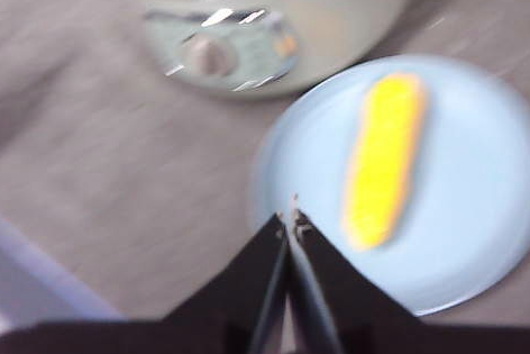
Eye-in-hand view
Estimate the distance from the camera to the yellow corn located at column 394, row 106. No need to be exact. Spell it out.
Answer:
Three hundred seventy millimetres.
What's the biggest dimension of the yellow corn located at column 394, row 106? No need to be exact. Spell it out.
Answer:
One hundred thirty-four millimetres.
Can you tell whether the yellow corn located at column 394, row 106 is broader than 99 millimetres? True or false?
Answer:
False.
